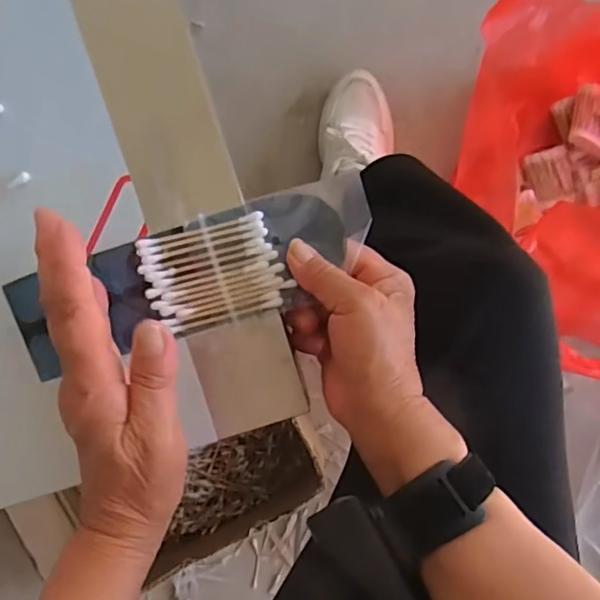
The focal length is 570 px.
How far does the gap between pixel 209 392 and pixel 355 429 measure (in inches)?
3.61

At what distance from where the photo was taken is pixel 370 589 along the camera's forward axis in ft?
0.915

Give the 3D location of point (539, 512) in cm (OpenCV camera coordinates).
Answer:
(13.7, 12.1, 30.6)

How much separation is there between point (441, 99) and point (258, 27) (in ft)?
0.867

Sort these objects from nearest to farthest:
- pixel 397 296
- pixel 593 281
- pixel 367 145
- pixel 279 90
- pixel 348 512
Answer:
pixel 348 512
pixel 397 296
pixel 593 281
pixel 367 145
pixel 279 90

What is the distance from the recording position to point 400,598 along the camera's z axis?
0.271 metres

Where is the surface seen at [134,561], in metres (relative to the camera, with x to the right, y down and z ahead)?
(-0.081, 0.128, 0.267)

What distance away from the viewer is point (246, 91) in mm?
802

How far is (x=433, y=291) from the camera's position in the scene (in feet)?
1.134

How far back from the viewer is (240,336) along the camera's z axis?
1.111 ft

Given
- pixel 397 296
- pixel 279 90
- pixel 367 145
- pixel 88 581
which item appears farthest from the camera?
pixel 279 90

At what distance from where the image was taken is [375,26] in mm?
851

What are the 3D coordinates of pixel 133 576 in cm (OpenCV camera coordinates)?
(-8.1, 13.5, 26.6)

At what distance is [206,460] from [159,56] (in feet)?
1.636

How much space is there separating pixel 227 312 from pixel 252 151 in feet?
1.594

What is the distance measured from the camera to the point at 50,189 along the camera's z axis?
1.128 ft

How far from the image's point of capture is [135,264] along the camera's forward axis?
0.340m

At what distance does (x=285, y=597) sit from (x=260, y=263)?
0.666ft

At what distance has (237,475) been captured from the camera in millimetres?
716

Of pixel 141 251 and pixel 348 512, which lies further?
pixel 141 251

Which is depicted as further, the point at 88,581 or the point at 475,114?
the point at 475,114

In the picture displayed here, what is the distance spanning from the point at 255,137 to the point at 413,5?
0.308m

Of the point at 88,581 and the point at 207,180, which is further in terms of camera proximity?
the point at 207,180
